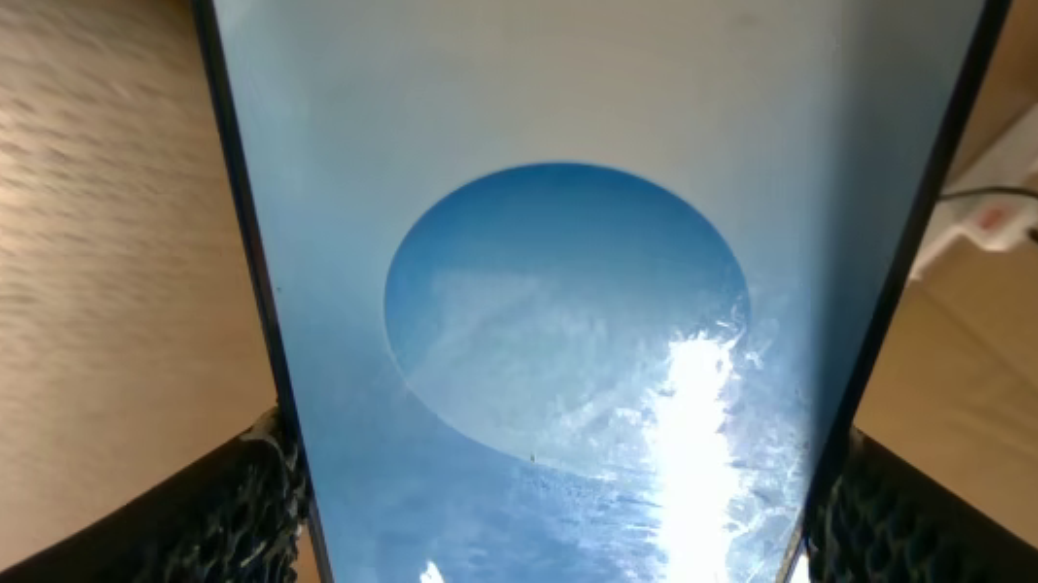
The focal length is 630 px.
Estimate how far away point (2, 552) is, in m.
0.152
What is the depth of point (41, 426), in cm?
13.1
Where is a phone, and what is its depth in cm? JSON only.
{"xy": [593, 98], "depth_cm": 6.2}
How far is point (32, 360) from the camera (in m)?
0.117
